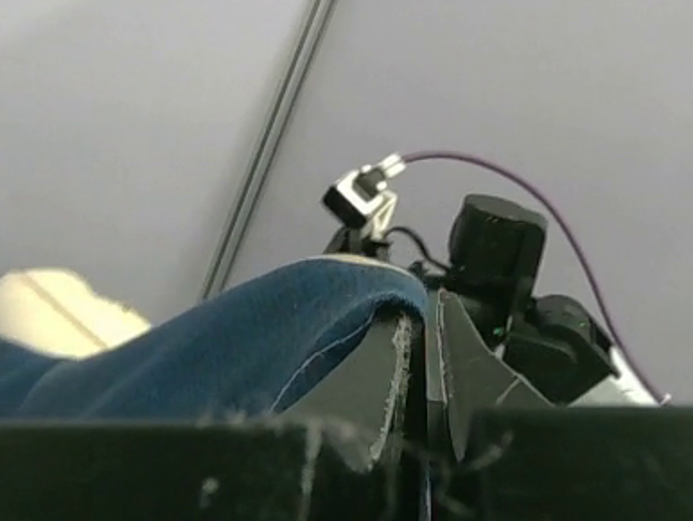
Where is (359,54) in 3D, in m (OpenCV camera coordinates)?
(0.021, -0.306, 1.037)

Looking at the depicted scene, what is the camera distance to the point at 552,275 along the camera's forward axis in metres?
0.913

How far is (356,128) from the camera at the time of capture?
1.056 metres

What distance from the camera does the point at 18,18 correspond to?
2.442 feet

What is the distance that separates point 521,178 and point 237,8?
17.50 inches

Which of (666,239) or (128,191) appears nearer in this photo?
(666,239)

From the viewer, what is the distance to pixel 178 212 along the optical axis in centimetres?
109.3

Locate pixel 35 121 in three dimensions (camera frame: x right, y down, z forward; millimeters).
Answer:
(-344, -156, 824)

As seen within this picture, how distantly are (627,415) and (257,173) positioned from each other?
1134 mm

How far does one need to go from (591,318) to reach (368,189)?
20.5cm

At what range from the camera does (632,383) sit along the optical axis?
1.736 feet

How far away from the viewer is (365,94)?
40.92 inches

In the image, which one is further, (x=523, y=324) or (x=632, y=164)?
(x=632, y=164)

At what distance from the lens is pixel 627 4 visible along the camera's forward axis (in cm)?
81.8

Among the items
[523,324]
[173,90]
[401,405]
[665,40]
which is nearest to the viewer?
[401,405]

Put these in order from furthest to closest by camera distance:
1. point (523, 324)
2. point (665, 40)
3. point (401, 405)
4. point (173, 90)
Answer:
1. point (173, 90)
2. point (665, 40)
3. point (523, 324)
4. point (401, 405)

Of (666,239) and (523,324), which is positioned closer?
(523,324)

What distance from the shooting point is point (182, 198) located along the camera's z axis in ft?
3.538

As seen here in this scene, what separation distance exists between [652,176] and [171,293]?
76.3cm

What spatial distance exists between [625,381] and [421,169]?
0.542 meters

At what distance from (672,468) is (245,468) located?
20mm

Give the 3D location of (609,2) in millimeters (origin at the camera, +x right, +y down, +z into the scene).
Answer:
(328, -323, 830)

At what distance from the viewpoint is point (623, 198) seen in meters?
0.850
